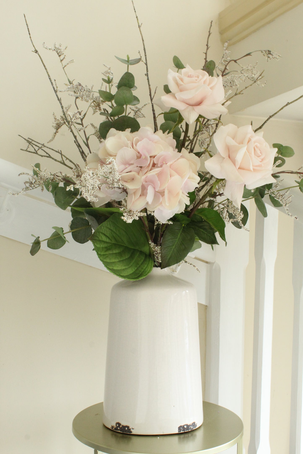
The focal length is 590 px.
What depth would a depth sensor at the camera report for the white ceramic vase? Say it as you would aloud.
Ninety-five centimetres.
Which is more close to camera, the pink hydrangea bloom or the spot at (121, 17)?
The pink hydrangea bloom.
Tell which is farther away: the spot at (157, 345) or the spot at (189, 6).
The spot at (189, 6).
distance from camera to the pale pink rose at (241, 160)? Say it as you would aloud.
Eighty-seven centimetres.
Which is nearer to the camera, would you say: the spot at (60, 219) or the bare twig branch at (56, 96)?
The bare twig branch at (56, 96).
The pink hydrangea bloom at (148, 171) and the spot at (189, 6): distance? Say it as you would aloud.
Seventy-seven centimetres.
